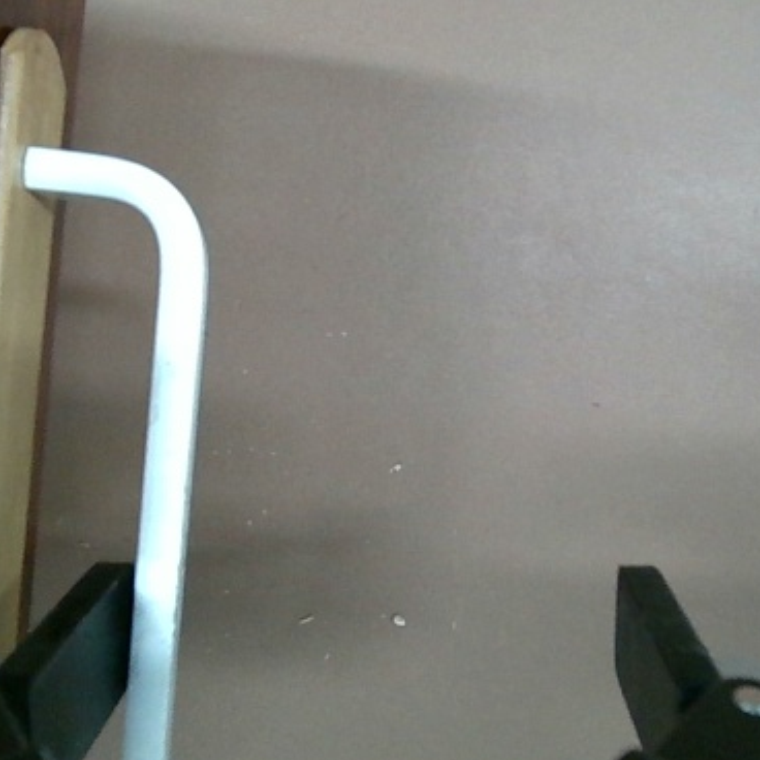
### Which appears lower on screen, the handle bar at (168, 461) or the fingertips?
the fingertips

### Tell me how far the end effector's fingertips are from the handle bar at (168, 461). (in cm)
5.8

